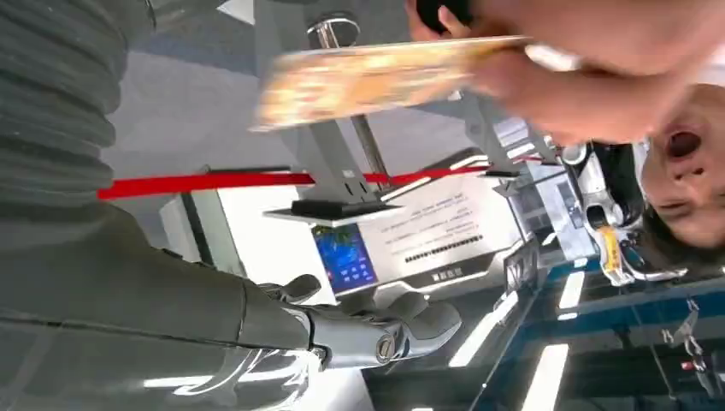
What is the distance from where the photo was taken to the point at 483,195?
689.0 centimetres

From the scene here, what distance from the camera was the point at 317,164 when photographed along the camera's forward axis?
1314 millimetres

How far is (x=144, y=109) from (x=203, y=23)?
2.309 feet

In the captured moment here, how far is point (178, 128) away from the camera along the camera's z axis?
238.5cm

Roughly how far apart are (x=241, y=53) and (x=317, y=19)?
440 millimetres

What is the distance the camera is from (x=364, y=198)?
1.348 metres

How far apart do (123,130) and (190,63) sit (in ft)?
2.305

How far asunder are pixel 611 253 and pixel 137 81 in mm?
2354

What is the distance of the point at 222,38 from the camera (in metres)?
1.780

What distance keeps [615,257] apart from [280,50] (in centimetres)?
163.4

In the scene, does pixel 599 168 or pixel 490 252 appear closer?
pixel 599 168

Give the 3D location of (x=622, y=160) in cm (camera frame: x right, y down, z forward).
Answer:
(103.7, -19.1, 146.3)

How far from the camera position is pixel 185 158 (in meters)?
2.849

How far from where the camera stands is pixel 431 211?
7.177 m

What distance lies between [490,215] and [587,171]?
5.631 metres

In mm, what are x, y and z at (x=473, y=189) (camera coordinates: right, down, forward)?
(2071, -350, 6942)

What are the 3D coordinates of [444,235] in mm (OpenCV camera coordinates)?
(1563, 529, 7120)

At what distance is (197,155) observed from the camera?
2.879 meters

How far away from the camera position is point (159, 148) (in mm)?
2555
